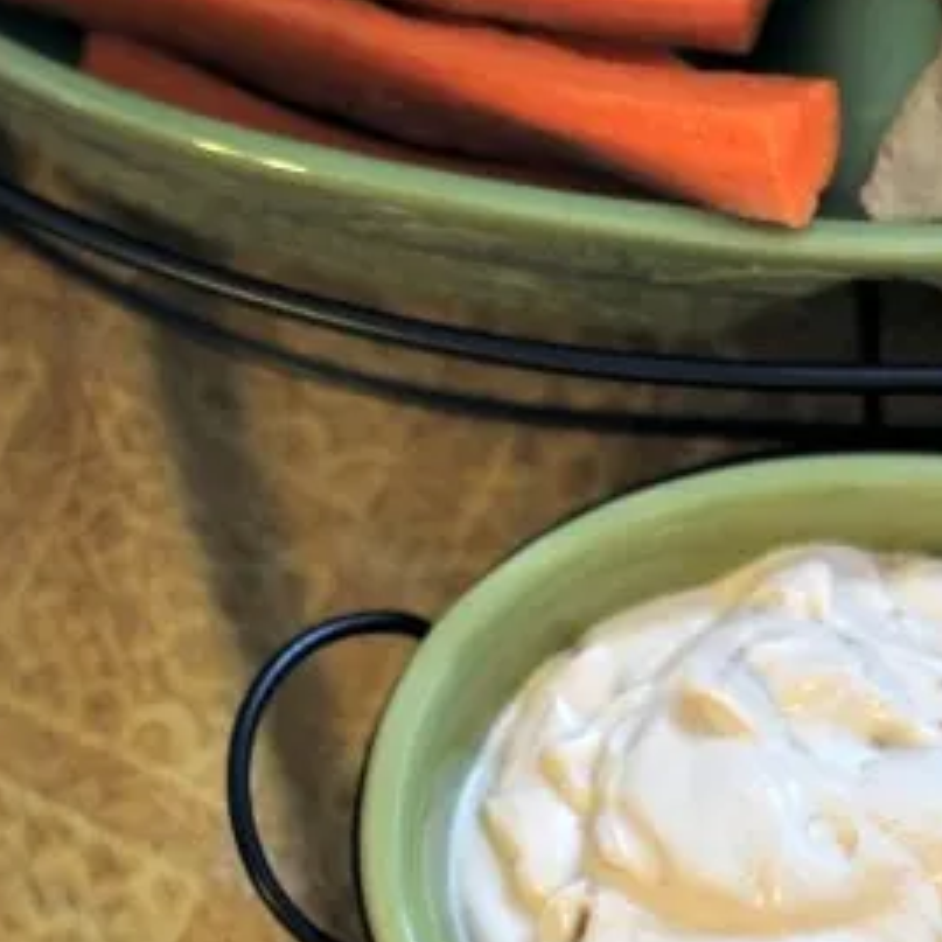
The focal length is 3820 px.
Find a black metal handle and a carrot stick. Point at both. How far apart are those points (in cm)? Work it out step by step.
Black metal handle: pixel (246, 782), depth: about 46.5 cm
Carrot stick: pixel (407, 64), depth: about 49.3 cm
Offset in the image plane: about 9.2 cm
Depth offset = 49.3 - 46.5 = 2.8 cm
Distance = sqrt(offset in the image plane^2 + depth offset^2) = sqrt(9.2^2 + 2.8^2) = 9.6 cm
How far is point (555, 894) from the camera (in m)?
0.451
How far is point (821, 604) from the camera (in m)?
0.468
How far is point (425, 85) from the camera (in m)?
0.494
